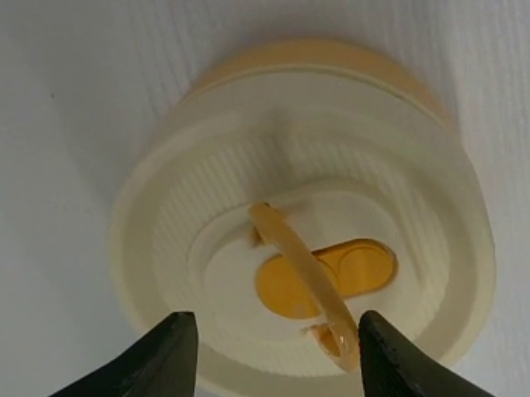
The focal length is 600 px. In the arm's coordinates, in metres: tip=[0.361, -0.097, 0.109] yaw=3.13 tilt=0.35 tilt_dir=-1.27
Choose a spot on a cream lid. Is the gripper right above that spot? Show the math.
Cream lid: pixel (233, 183)
Spot straight below the gripper: (283, 266)
Gap right in the picture ≈ -0.014 m
Gap up in the picture ≈ 0.024 m
Picture right, in the arm's axes = (cos(yaw), sin(yaw)) = (cos(3.13), sin(3.13)) = (-1.000, 0.012)
Picture up, in the arm's axes = (-sin(yaw), cos(yaw)) = (-0.012, -1.000)
Move = gap right * picture right + gap up * picture up = -0.014 * (-1.000, 0.012) + 0.024 * (-0.012, -1.000) = (0.014, -0.024) m
Target = tip + move = (0.361, -0.097) + (0.014, -0.024) = (0.375, -0.121) m
Distance to move = sqrt(0.014^2 + (-0.024)^2) = 0.028 m
Lined up (within 0.02 m)? 0.028 >= 0.02, so no
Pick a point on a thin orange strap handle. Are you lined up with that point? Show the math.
Thin orange strap handle: pixel (307, 280)
Spot straight below the gripper: (283, 266)
Gap right in the picture ≈ 0.008 m
Gap up in the picture ≈ 0.004 m
Picture right, in the arm's axes = (cos(yaw), sin(yaw)) = (cos(3.13), sin(3.13)) = (-1.000, 0.012)
Picture up, in the arm's axes = (-sin(yaw), cos(yaw)) = (-0.012, -1.000)
Move = gap right * picture right + gap up * picture up = 0.008 * (-1.000, 0.012) + 0.004 * (-0.012, -1.000) = (-0.008, -0.004) m
Target = tip + move = (0.361, -0.097) + (-0.008, -0.004) = (0.353, -0.101) m
Distance to move = sqrt((-0.008)^2 + (-0.004)^2) = 0.009 m
Lined up (within 0.02 m)? 0.009 < 0.02, so yes
